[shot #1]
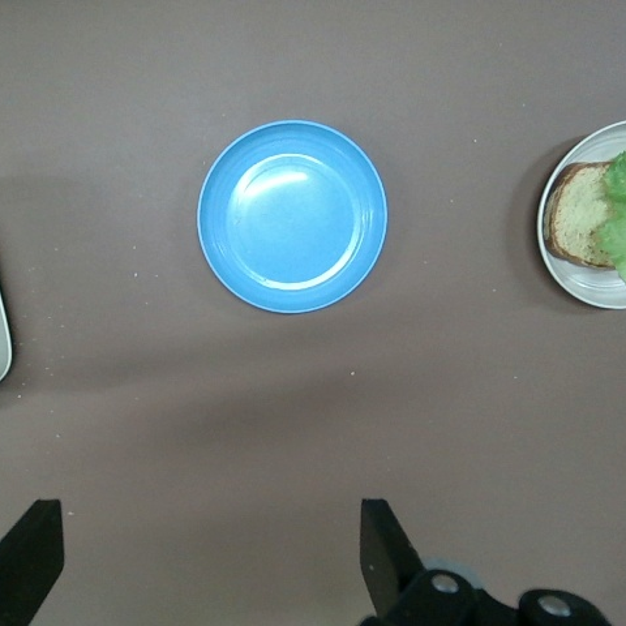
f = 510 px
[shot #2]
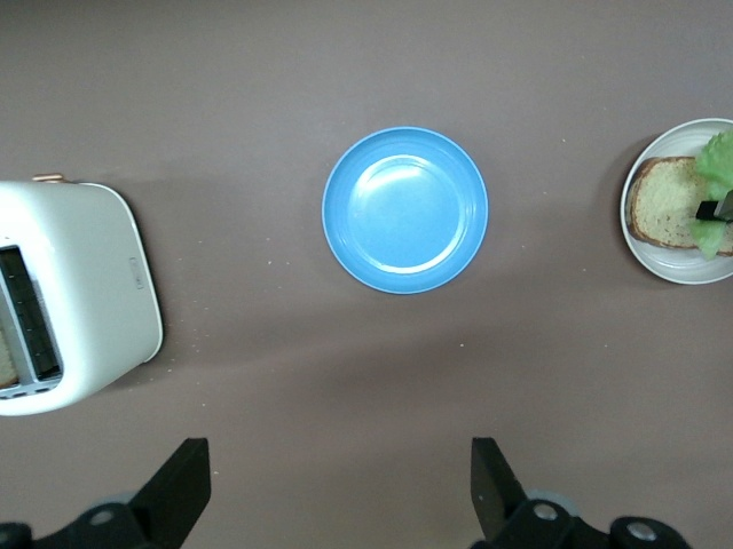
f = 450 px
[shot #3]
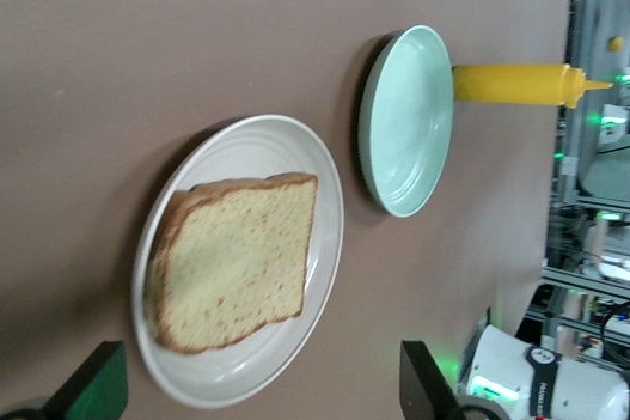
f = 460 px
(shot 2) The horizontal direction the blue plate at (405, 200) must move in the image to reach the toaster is left.
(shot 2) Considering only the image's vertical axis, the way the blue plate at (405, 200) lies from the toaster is up.
